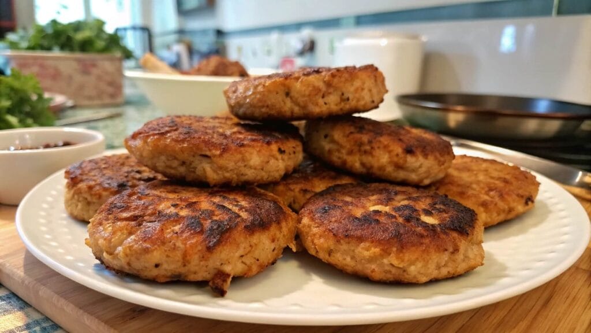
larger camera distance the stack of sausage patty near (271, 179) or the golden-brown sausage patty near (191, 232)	the stack of sausage patty
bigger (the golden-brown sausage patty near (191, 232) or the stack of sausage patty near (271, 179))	the stack of sausage patty
